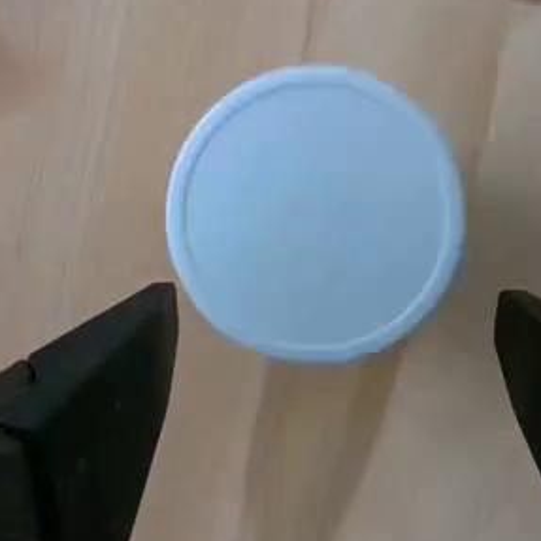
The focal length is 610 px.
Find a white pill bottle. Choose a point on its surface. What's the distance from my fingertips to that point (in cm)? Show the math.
Where the fingertips would meet: pixel (347, 321), depth ≈ 11.0 cm
White pill bottle: pixel (315, 213), depth ≈ 8.1 cm
Ahead = object depth - fingertip depth = 8.1 - 11.0 = -2.9 cm
Right of the fingertips ≈ -0.7 cm
Down from the fingertips ≈ -1.9 cm
Distance = √(ahead² + right² + down²) = √((-2.9)² + (-0.7)² + (-1.9)²) = 3.5 cm
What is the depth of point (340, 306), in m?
0.080
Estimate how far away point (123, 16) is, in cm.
14.8
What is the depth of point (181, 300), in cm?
14.6
